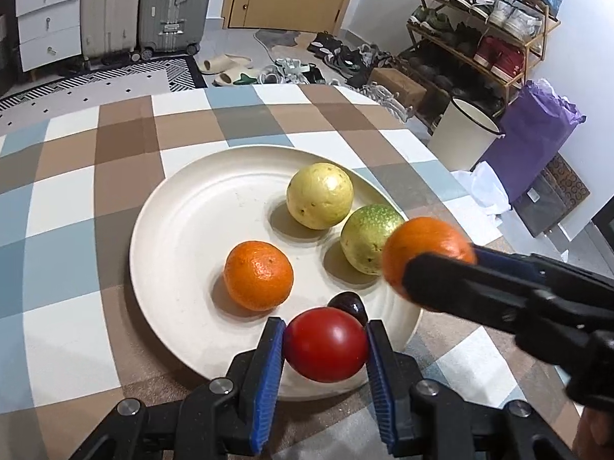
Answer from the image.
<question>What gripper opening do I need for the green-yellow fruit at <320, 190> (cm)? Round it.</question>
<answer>I'd say 5 cm.</answer>
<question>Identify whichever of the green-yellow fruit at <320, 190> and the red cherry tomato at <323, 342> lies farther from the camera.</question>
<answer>The green-yellow fruit, it's more distant.</answer>
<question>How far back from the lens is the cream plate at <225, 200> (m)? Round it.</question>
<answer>Depth: 0.23 m.</answer>
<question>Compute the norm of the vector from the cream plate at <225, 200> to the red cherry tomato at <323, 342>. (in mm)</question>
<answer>Just about 158 mm.</answer>
